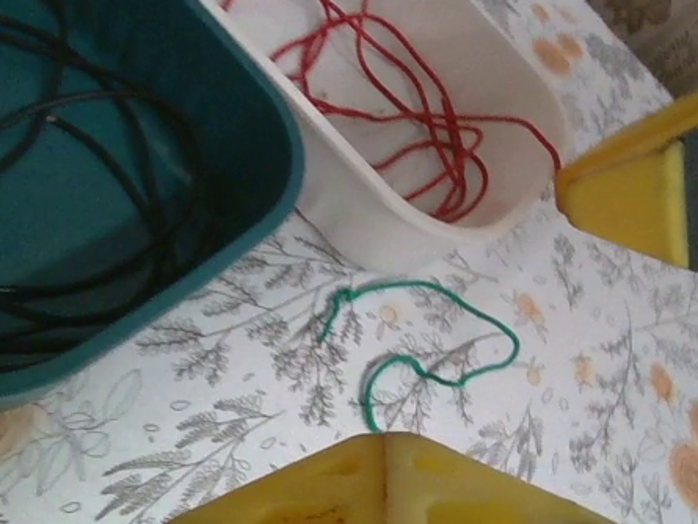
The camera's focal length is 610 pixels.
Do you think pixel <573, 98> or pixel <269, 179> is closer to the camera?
pixel <269, 179>

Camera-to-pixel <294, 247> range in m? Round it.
0.29

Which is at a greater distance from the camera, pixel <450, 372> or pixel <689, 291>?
pixel <689, 291>

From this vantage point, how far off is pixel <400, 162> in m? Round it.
0.34

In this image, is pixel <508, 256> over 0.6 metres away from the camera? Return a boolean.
false

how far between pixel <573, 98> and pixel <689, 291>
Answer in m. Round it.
0.17

